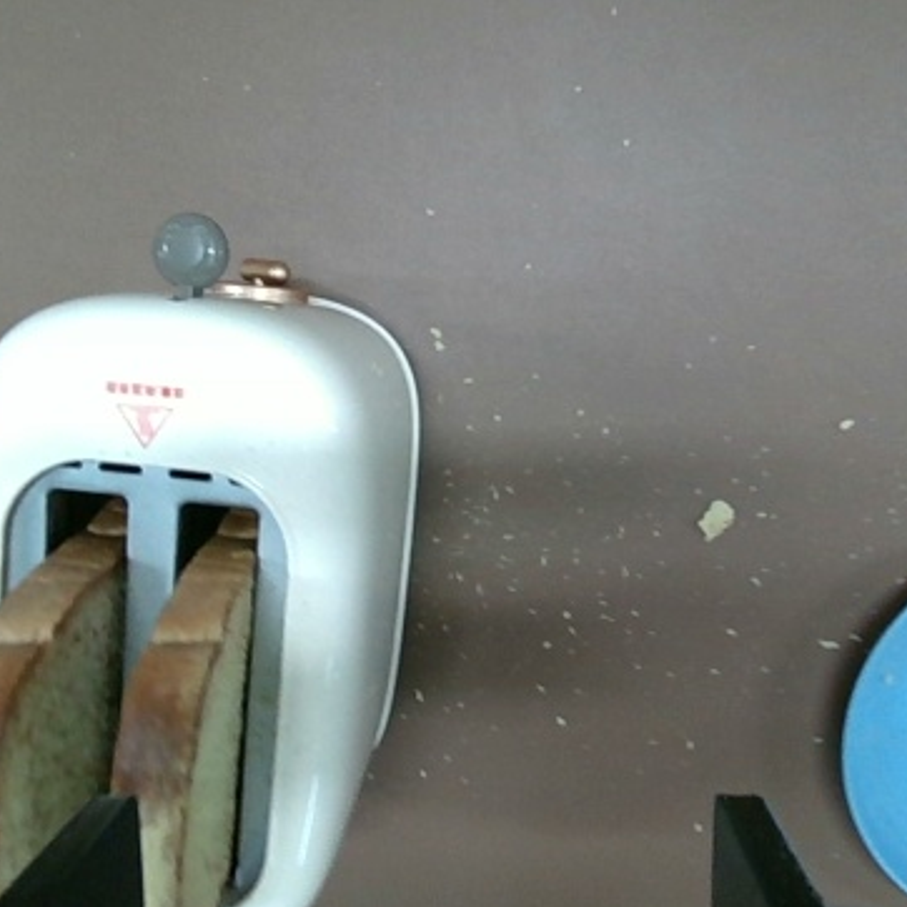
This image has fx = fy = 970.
- Rotate the picture 90 degrees clockwise: which edge, bottom or top, is the toaster now closer to?
- top
- Rotating the image by a full turn, which half holds the toaster, right or left?
- left
